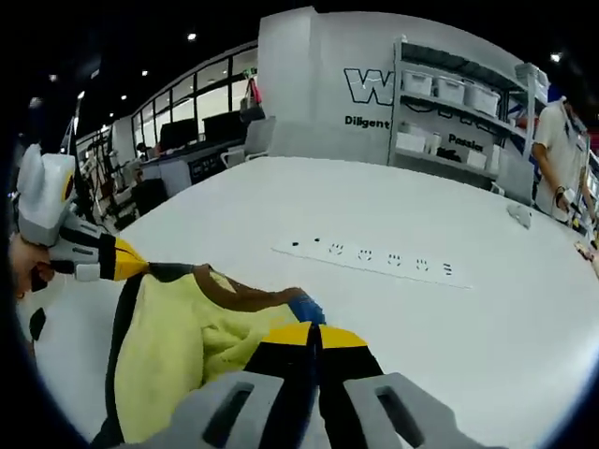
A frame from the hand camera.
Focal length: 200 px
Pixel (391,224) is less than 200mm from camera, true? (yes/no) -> No.
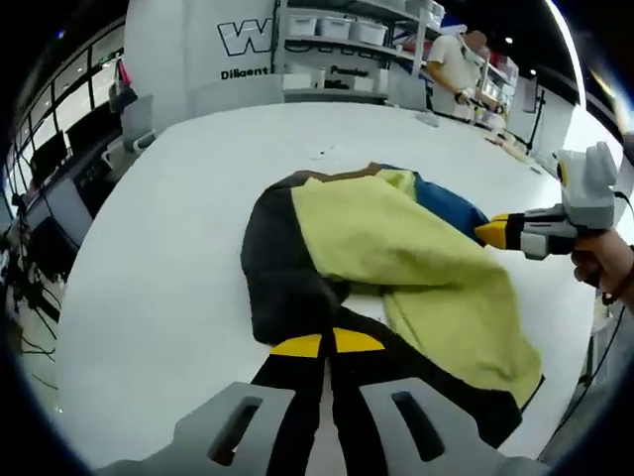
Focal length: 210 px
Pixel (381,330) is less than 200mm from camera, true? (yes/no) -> Yes.
